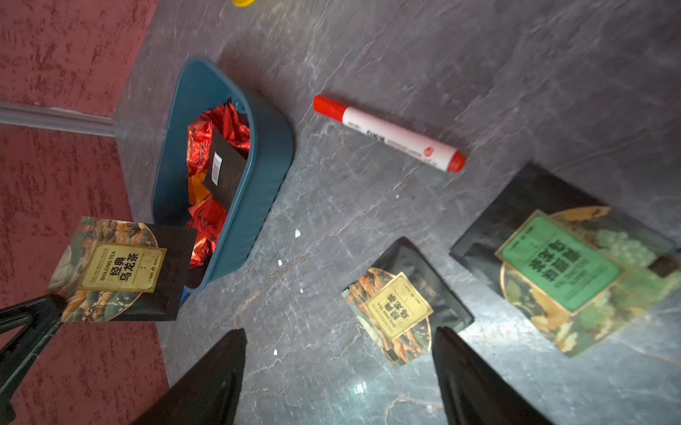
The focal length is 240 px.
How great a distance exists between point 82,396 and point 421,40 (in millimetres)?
795

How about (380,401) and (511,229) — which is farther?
(380,401)

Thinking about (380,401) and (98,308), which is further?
(380,401)

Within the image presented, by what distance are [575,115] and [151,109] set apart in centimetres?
63.0

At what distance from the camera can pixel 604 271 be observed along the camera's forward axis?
13.8cm

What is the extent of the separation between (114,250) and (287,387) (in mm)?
245

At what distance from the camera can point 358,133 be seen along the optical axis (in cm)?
22.6

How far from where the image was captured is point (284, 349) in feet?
0.999

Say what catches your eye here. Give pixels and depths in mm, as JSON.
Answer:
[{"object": "tan-labelled tea bag", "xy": [121, 268], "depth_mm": 198}, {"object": "green-labelled tea bag", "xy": [563, 261], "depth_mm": 147}]

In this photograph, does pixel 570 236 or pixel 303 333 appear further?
pixel 303 333

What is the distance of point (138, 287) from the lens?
19.7 cm

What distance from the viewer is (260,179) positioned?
23.7 cm

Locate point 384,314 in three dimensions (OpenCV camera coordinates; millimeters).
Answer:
(44, 90, 218)

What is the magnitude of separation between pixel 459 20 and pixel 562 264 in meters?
0.169

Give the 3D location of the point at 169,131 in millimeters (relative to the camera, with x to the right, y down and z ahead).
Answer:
(-210, -90, 301)

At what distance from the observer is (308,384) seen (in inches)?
11.19

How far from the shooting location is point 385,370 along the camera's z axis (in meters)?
0.227

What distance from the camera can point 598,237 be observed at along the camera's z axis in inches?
5.48
